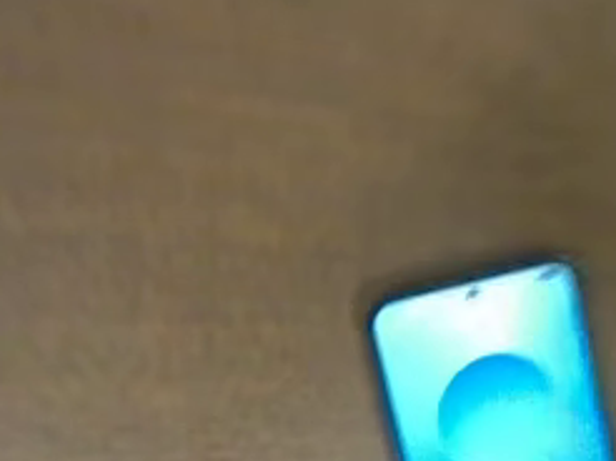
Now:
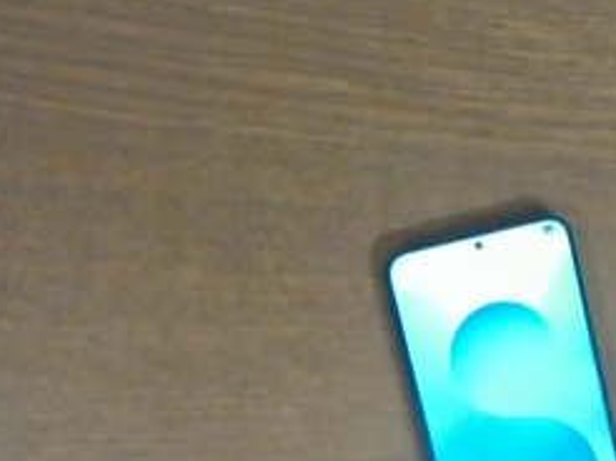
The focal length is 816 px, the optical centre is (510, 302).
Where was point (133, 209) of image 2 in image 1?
[85, 254]
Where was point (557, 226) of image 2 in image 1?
[562, 270]
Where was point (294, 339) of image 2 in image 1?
[267, 397]
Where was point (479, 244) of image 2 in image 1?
[474, 291]
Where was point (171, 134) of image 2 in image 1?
[128, 169]
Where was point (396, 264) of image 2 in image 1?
[382, 314]
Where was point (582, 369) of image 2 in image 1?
[585, 428]
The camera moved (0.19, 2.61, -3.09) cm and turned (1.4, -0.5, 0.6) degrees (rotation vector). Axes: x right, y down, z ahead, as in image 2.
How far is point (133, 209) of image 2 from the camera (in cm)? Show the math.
In image 1: (85, 254)
Lens distortion: small
With the camera's turn undone = (85, 254) rotated by (-1.4, 0.5, -0.6) degrees = (94, 279)
Shift in y = 279 − 209 = 70 px
Pixels from centre = 279 − 302 = -23 px
Depth = (focal length × move down − pixels from centre × move ahead) ÷ shift = (816 × 2.61 − (-23) × (-3.09)) ÷ 70 = (2129.76 − 71.07) ÷ 70 = 2058.69 ÷ 70 = 29.4 cm
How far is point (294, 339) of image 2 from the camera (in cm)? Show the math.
In image 1: (267, 397)
Lens distortion: small
With the camera's turn undone = (267, 397) rotated by (-1.4, 0.5, -0.6) degrees = (275, 420)
Shift in y = 420 − 339 = 81 px
Pixels from centre = 420 − 302 = 118 px
Depth = (focal length × move down − pixels from centre × move ahead) ÷ shift = (816 × 2.61 − 118 × (-3.09)) ÷ 81 = (2129.76 − (-364.62)) ÷ 81 = 2494.38 ÷ 81 = 30.8 cm
